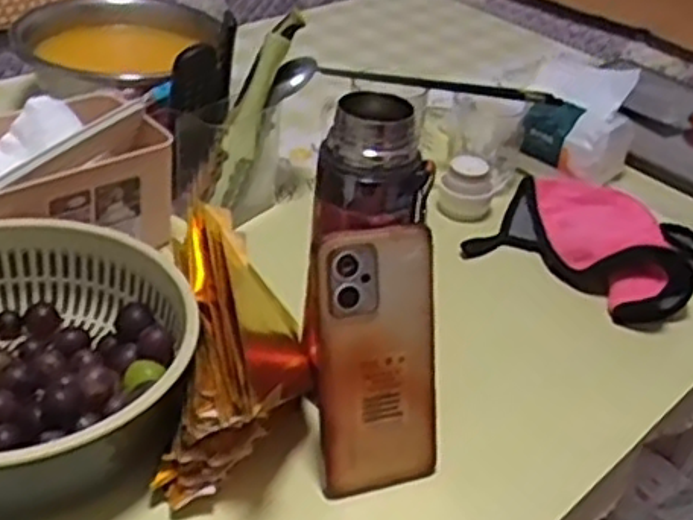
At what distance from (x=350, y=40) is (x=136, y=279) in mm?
699

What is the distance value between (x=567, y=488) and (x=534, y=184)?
283 millimetres

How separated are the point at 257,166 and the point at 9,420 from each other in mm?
312

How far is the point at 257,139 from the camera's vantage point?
0.747 m

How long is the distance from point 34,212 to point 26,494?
0.707 feet

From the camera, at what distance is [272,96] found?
768 millimetres

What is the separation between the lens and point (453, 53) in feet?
3.930

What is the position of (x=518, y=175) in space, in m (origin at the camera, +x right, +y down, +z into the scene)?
(0.176, -0.086, 0.881)

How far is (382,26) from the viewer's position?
4.115 feet

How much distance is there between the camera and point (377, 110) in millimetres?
511

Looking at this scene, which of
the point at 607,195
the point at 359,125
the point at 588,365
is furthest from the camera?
the point at 607,195

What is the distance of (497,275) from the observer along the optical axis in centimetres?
76.5

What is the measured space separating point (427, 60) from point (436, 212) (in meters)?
0.414

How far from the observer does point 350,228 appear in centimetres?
51.5

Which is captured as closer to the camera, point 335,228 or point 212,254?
point 335,228

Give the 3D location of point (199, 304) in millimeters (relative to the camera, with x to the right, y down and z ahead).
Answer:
(-97, 30, 576)

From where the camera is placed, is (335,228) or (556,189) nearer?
(335,228)

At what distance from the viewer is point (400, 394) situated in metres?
0.530

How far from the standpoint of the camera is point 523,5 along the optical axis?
169.9 cm

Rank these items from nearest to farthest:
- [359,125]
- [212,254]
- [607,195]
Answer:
[359,125] → [212,254] → [607,195]

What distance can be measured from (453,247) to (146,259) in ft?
0.936

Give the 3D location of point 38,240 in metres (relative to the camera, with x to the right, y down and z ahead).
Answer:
(-0.220, -0.014, 0.627)

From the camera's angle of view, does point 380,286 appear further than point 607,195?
No
